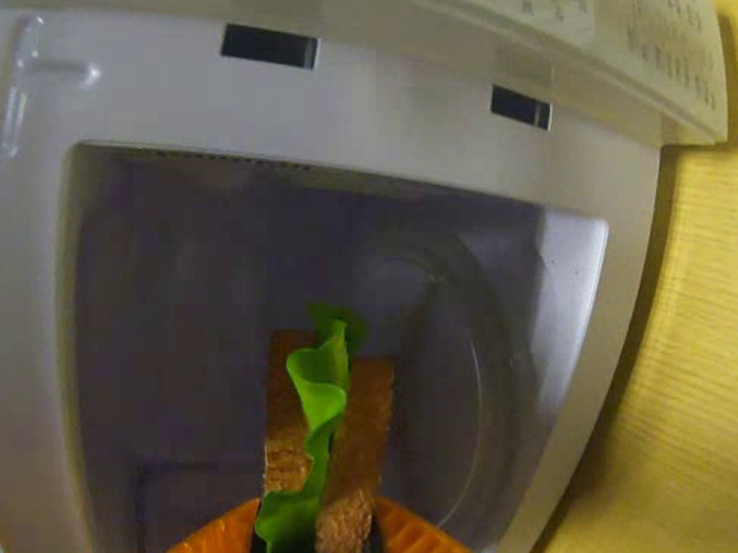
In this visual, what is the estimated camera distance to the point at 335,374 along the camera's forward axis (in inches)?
4.88

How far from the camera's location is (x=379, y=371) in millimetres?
134

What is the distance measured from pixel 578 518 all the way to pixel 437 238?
18.3 centimetres

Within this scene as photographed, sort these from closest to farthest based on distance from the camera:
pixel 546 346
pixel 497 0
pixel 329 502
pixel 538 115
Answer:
pixel 497 0 → pixel 329 502 → pixel 538 115 → pixel 546 346

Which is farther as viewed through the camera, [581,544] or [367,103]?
[581,544]

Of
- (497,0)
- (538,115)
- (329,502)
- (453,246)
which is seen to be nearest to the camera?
(497,0)

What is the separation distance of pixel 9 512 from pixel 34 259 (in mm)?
87

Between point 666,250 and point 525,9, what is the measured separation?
0.141 m

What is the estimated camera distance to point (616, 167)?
156 mm

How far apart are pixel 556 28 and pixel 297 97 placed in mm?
66

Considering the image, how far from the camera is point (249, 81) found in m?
0.101

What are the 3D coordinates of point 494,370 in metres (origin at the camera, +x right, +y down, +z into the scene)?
(0.059, 0.048, 0.215)

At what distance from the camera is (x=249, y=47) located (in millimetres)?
99

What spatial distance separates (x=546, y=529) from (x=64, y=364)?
0.246m

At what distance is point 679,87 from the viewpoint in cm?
11.7

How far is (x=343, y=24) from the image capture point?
0.099m

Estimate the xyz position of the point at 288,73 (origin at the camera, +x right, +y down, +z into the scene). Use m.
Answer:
(-0.017, -0.055, 0.104)

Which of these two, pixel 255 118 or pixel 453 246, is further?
pixel 453 246

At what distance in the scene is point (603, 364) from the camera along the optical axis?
0.596 ft

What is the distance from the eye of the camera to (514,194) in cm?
14.1

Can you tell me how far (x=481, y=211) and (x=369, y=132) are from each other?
11.9 cm

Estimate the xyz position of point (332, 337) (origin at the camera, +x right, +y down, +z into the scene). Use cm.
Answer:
(-1.0, 1.9, 13.3)

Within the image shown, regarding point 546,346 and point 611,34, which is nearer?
point 611,34
